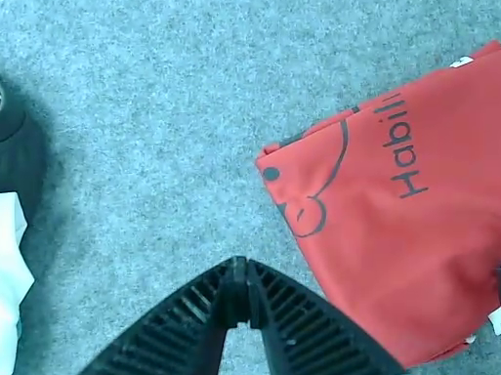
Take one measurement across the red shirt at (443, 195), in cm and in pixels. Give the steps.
Real span ≈ 14.2 cm
Endpoints: (394, 90), (496, 308)
Span in pixels = √((496 − 394)² + (308 − 90)²) = 241 px
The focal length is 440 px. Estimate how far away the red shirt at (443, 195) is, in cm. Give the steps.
Distance = focal length × real span ÷ span in pixels = 440 × 14.2 ÷ 241 = 25.9 cm
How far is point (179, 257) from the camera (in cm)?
28.2
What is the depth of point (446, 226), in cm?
25.9
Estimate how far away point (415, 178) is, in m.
0.262
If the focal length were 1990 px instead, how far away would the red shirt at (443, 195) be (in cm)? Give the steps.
Distance = focal length × real span ÷ span in pixels = 1990 × 14.2 ÷ 241 = 117.3 cm
